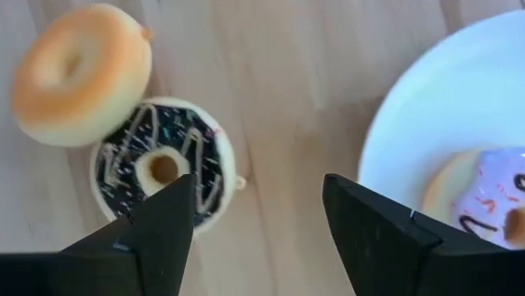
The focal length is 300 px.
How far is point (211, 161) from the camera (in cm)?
16.0
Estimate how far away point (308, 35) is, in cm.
18.6
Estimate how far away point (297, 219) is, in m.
0.189
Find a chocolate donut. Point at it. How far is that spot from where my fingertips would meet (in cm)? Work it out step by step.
Where the fingertips would meet: at (266, 190), depth ≈ 10.9 cm
Chocolate donut: at (164, 164), depth ≈ 16.8 cm
Ahead = object depth - fingertip depth = 16.8 - 10.9 = 5.9 cm
Right of the fingertips ≈ -5.1 cm
Down from the fingertips ≈ -0.4 cm
Straight-line distance = sqrt(ahead^2 + right^2 + down^2) = sqrt(5.9^2 + (-5.1)^2 + (-0.4)^2) = 7.8 cm
